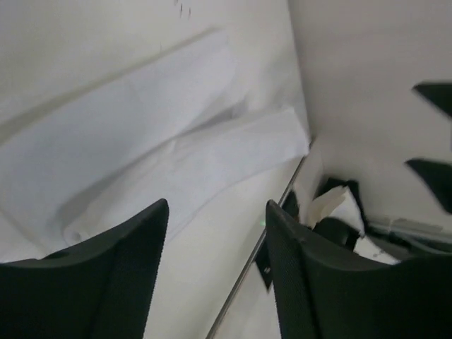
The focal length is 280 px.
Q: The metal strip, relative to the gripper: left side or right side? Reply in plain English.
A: Hmm, right.
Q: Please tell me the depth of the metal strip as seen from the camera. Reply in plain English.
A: The camera is 48.6 cm from the metal strip.
